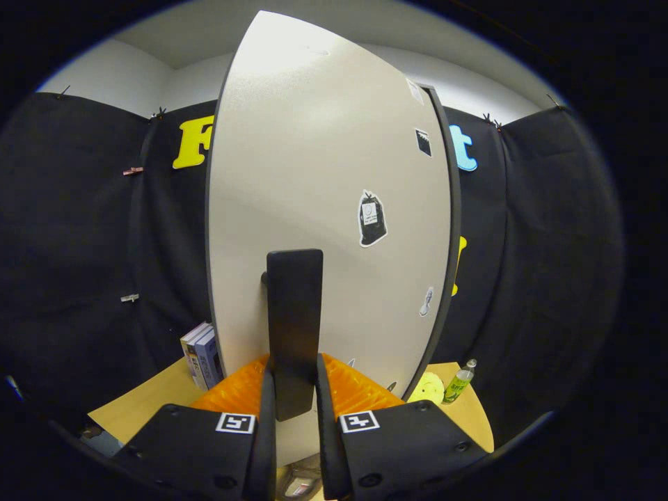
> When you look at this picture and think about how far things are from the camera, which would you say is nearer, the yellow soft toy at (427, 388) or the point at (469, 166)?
the yellow soft toy at (427, 388)
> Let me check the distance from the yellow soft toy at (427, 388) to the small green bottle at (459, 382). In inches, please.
4.4 in
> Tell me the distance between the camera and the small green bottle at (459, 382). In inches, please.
20.2 in
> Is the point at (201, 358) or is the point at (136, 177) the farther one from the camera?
the point at (136, 177)
